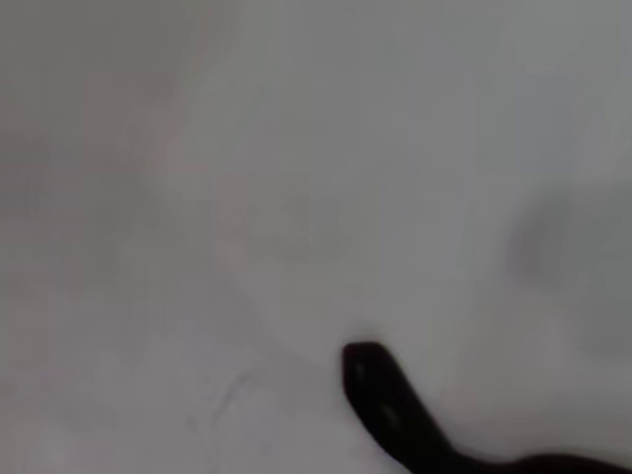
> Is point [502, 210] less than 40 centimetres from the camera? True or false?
True
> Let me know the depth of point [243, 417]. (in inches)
About 10.1 inches from the camera.
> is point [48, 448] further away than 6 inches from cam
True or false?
True
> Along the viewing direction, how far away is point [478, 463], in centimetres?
Roughly 25.4 centimetres from the viewpoint.
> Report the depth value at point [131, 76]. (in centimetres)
Roughly 28.7 centimetres from the viewpoint.
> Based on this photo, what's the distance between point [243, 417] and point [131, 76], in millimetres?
Roughly 111 millimetres in a straight line.
